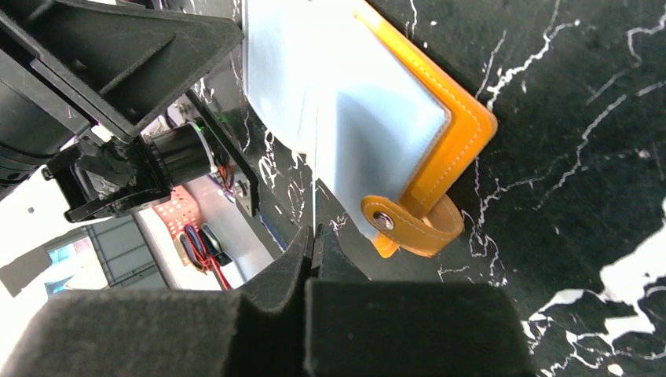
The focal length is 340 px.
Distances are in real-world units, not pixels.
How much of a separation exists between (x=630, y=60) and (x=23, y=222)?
44.1cm

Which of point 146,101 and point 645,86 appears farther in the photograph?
point 146,101

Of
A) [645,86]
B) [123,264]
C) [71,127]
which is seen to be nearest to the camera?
[645,86]

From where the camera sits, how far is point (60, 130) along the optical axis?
190mm

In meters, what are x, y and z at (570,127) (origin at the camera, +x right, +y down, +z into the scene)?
(0.065, -0.018, 0.092)

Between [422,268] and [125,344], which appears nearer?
[125,344]

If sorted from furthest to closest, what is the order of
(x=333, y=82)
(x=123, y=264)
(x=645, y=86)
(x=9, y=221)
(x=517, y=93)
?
(x=123, y=264), (x=9, y=221), (x=333, y=82), (x=517, y=93), (x=645, y=86)

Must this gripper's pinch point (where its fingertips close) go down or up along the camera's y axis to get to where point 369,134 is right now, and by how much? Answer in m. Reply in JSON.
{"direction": "up", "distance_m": 0.042}

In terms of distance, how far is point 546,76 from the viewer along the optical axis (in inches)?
3.62

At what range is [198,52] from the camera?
0.614ft

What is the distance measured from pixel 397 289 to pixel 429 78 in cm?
9.7

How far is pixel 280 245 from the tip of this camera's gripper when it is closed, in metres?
0.217

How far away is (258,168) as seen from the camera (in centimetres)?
31.7

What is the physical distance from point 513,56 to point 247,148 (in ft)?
0.844

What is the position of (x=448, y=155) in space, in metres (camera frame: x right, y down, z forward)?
(0.041, -0.013, 0.120)

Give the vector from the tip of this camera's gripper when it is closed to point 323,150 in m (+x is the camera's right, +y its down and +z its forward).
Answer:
(0.002, -0.040, 0.030)

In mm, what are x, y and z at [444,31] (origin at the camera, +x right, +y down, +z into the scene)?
(36, -52, 110)

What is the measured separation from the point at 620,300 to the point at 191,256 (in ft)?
2.455

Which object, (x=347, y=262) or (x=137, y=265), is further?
(x=137, y=265)

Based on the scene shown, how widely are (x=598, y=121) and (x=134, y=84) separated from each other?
202 mm

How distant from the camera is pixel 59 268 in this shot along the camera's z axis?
7.118 ft

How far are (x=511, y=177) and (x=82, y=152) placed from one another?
1.160ft

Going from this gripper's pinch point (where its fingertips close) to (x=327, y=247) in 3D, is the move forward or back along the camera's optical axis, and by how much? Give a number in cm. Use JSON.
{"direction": "back", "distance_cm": 3.8}

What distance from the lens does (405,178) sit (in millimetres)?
137

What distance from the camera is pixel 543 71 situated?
3.62 inches

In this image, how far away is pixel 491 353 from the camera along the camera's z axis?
0.029 meters

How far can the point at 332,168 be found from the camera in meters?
0.180
